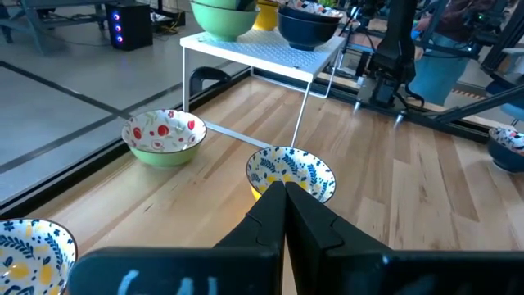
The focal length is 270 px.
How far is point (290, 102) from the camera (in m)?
0.67
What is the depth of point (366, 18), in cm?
166.0
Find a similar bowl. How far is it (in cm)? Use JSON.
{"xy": [224, 23], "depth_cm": 41.6}
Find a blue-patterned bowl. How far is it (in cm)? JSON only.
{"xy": [284, 164], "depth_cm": 40.3}
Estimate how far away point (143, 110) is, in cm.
215.4
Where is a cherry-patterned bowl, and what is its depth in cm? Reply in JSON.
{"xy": [164, 132], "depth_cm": 44.0}
